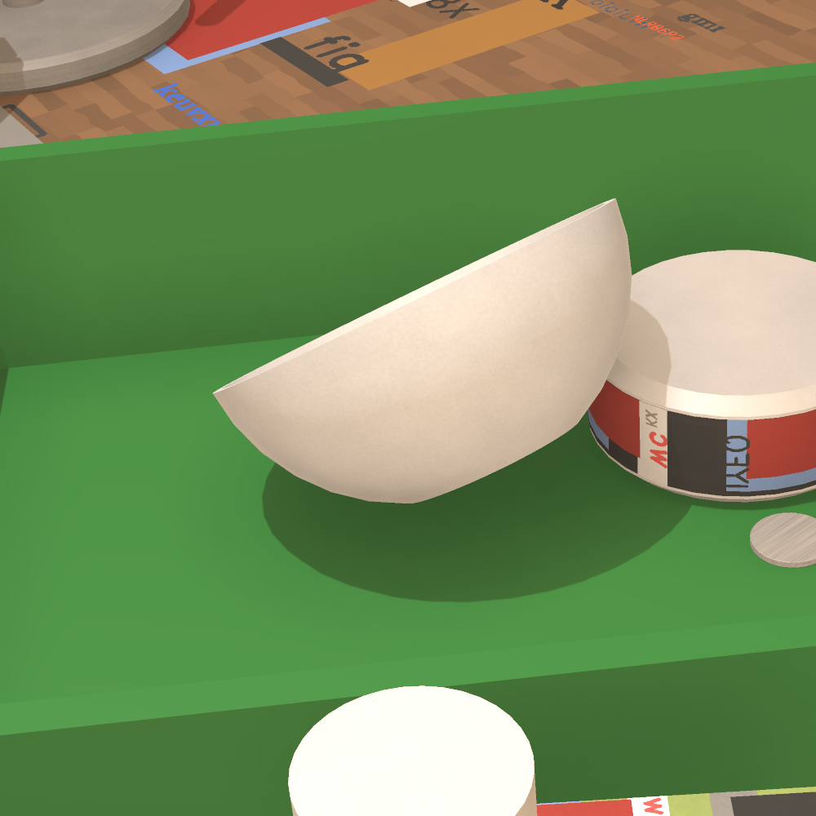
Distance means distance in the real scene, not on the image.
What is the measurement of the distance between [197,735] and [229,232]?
9.93 inches

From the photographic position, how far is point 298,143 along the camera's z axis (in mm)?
591

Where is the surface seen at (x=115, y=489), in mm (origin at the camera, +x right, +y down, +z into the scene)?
(-84, 23, 567)

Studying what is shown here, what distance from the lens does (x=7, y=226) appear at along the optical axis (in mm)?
599

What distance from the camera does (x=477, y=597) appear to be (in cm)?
51.4

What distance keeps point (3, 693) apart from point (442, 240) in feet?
0.67

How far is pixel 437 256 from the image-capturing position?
616mm

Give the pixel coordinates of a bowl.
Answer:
(450, 370)

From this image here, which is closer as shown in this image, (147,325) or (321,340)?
(321,340)

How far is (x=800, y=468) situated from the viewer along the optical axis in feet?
1.74

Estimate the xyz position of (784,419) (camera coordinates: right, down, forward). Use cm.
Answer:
(9.9, 0.3, 51.9)

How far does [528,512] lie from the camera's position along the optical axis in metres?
0.54

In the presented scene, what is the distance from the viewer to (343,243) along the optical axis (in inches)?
24.04

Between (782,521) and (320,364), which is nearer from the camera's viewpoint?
(320,364)

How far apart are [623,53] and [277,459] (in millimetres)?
345

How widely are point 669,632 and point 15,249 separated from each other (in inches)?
11.44

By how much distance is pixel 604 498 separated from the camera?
54.5 centimetres
